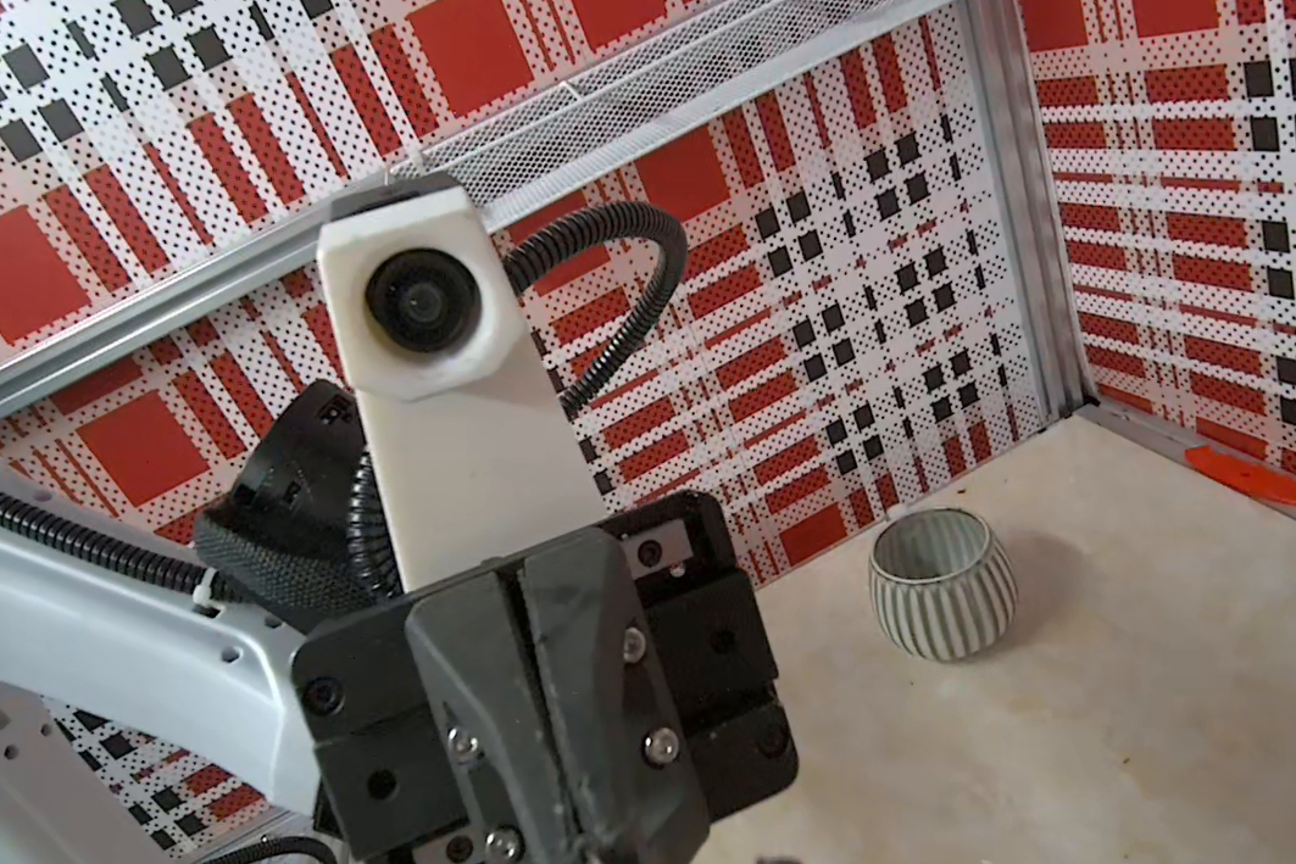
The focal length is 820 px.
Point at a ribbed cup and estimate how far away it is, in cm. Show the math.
Position in the image: (934, 628)
Edges: (927, 510), (957, 659)
Apparent span = sqrt((957 - 927)^2 + (659 - 510)^2) = 152 px
Actual span: about 10.7 cm
Depth = focal length * actual span / apparent span = 820 * 10.7 / 152 = 57.7 cm
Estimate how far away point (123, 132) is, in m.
0.578
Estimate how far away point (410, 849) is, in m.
0.187
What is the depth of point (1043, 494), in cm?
70.6
